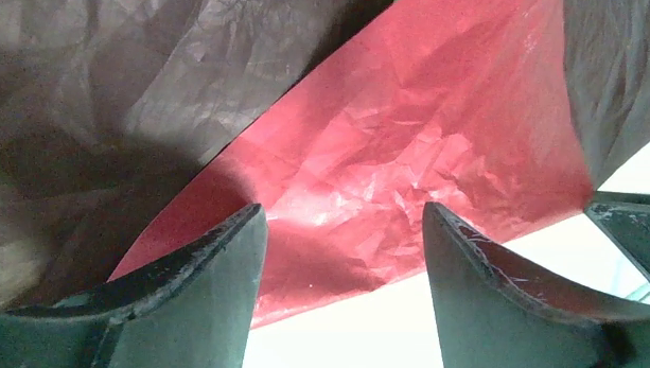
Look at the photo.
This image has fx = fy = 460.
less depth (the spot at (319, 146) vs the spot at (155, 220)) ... The spot at (155, 220)
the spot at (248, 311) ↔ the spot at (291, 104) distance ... 0.065 meters
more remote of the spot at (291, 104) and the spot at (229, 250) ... The spot at (291, 104)
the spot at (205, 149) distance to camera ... 0.135 meters
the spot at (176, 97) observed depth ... 0.125 meters
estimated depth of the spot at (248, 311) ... 0.137 meters
